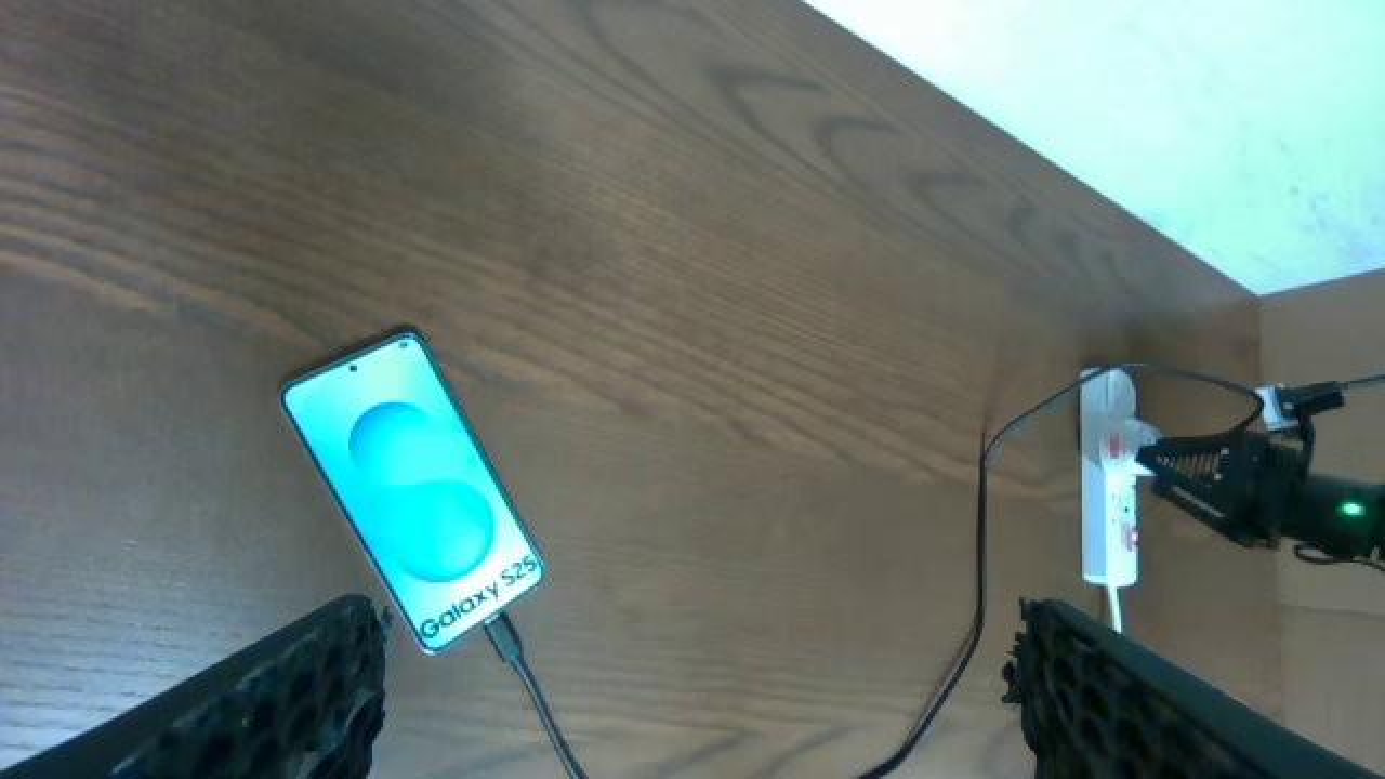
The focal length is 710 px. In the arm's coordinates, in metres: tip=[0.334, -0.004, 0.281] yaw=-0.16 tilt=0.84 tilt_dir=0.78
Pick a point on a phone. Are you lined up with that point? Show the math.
Phone: pixel (373, 410)
Spot straight below the gripper: (365, 554)
Error right in the picture ≈ -0.003 m
Error up in the picture ≈ 0.067 m
Picture right, in the arm's axes = (cos(yaw), sin(yaw)) = (cos(-0.16), sin(-0.16)) = (0.987, -0.159)
Picture up, in the arm's axes = (-sin(yaw), cos(yaw)) = (0.159, 0.987)
Move = error right × picture right + error up × picture up = -0.003 × (0.987, -0.159) + 0.067 × (0.159, 0.987) = (0.008, 0.067) m
Goal = tip + move = (0.334, -0.004) + (0.008, 0.067) = (0.342, 0.063) m
Length of the move = √(0.008² + 0.067²) = 0.067 m
Lined up (within 0.02 m)? 0.067 ≥ 0.02, so no
